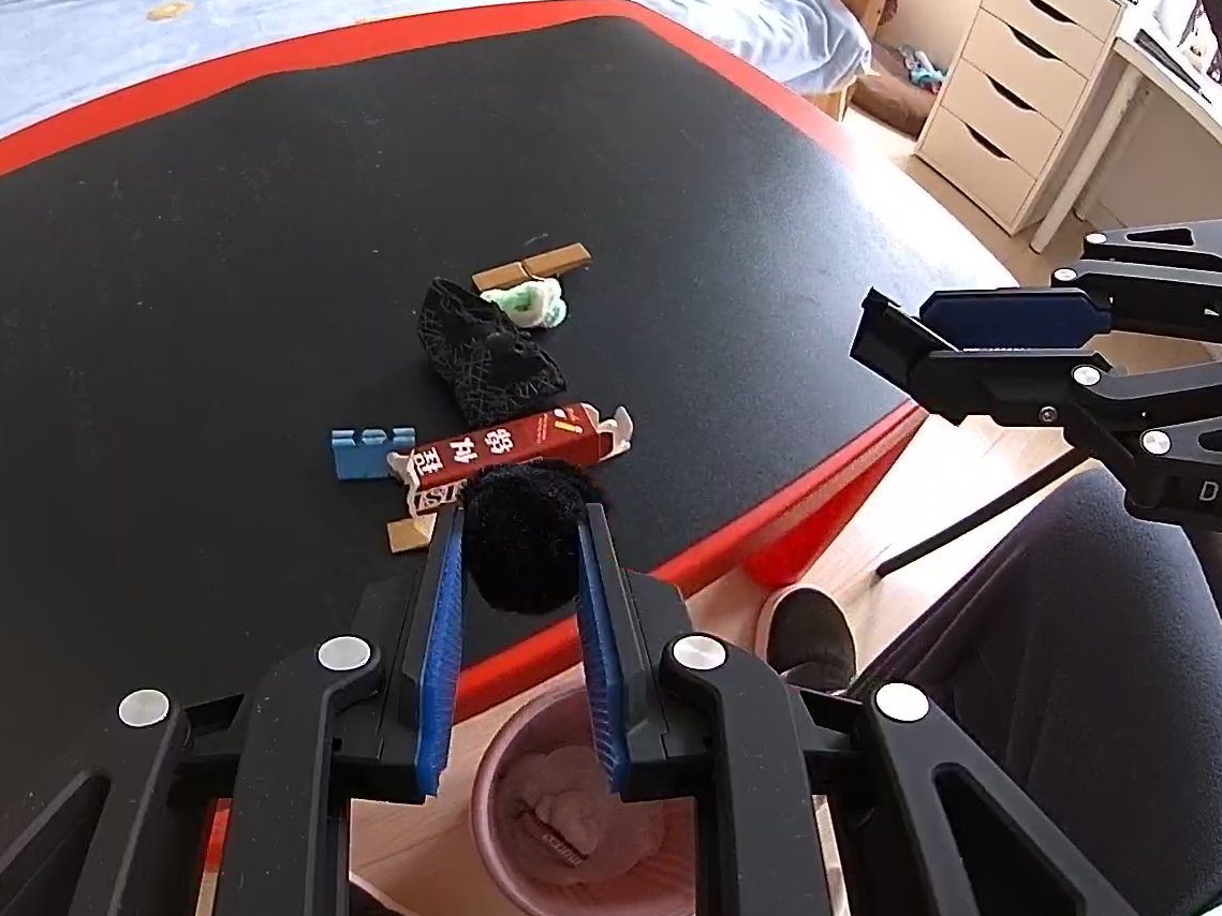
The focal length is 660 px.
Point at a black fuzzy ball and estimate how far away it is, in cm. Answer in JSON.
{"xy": [527, 537], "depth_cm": 11.4}
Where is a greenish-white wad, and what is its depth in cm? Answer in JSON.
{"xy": [538, 301], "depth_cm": 29.3}
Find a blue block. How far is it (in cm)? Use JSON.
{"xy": [371, 454], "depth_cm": 24.4}
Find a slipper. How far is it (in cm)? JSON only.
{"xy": [809, 634], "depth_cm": 61.9}
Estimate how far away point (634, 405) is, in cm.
28.4
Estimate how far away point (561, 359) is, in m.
0.296
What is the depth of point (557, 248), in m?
0.345
